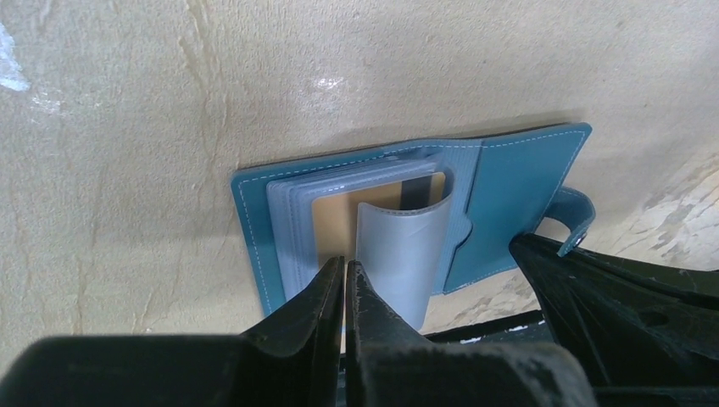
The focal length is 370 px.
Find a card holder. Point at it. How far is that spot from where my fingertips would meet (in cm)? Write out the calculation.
Where the fingertips would meet: at (345, 266), depth ≈ 14.8 cm
Card holder: at (505, 170), depth ≈ 16.5 cm
Forward = object depth - fingertip depth = 16.5 - 14.8 = 1.7 cm
Right of the fingertips ≈ 7.2 cm
Down from the fingertips ≈ -4.1 cm
Distance = sqrt(forward^2 + right^2 + down^2) = sqrt(1.7^2 + 7.2^2 + (-4.1)^2) = 8.5 cm
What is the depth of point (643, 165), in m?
0.212
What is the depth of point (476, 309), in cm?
25.6
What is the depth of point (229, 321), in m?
0.181
